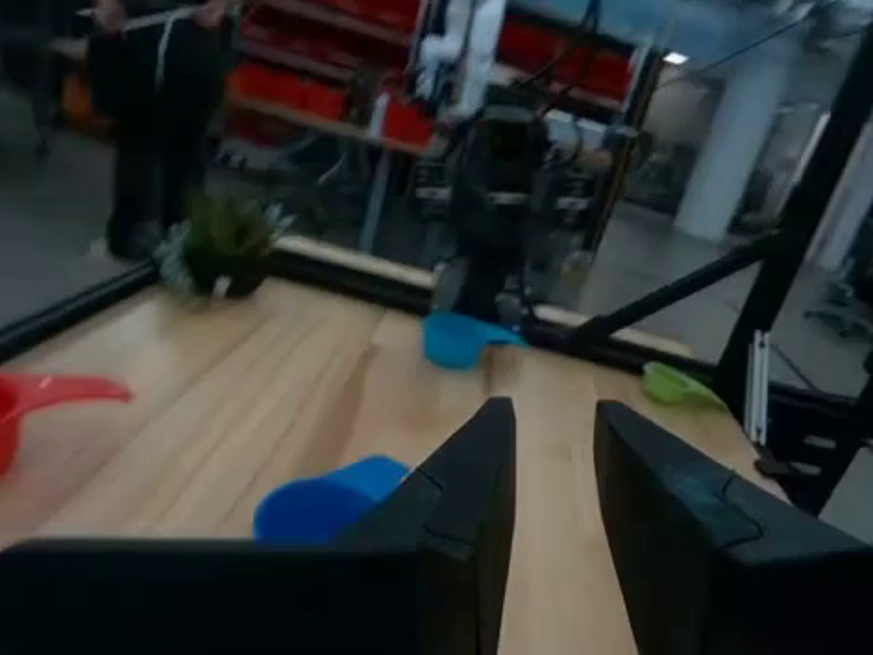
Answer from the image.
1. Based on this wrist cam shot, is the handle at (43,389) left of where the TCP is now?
Yes
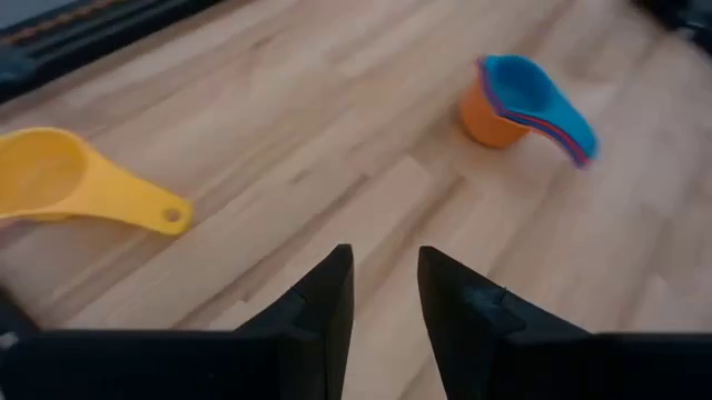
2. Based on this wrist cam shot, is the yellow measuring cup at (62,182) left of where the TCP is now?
Yes
